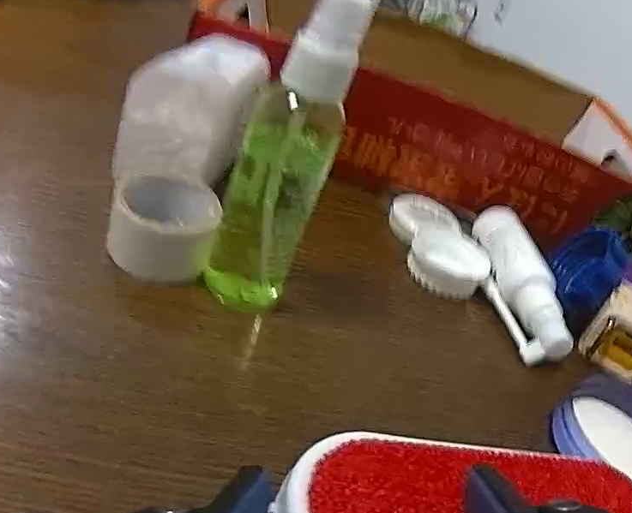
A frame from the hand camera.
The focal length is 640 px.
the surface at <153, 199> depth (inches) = 10.1
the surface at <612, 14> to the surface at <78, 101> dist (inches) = 52.4
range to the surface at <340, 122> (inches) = 8.7
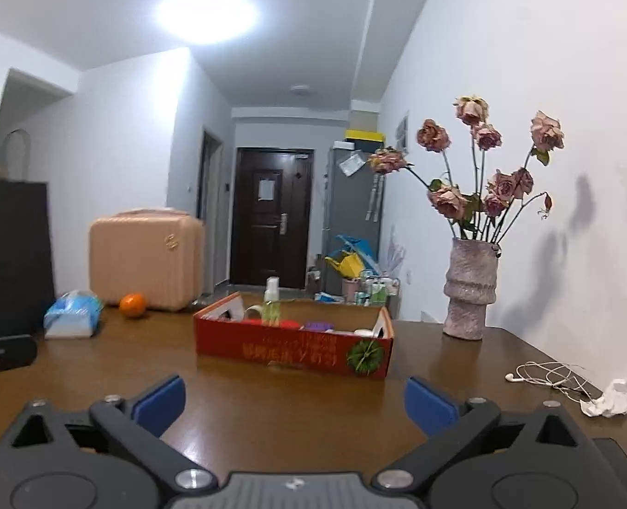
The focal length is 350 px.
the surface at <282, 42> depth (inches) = 111.0
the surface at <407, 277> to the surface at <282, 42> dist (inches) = 96.0
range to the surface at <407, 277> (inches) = 85.5
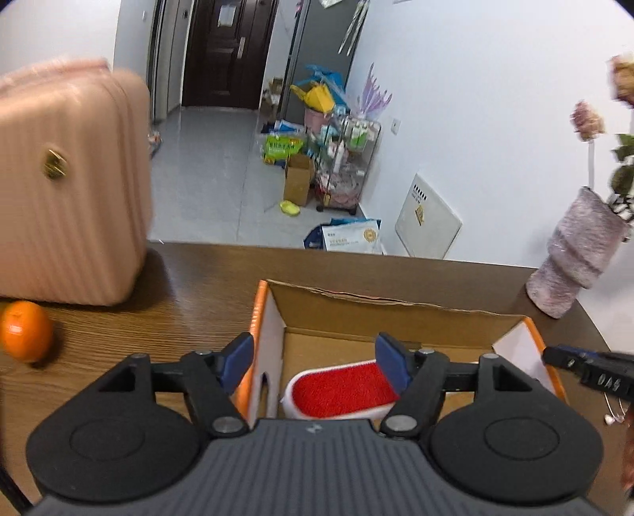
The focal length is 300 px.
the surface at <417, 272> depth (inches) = 17.5
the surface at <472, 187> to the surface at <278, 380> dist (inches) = 40.2
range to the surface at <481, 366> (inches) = 3.3
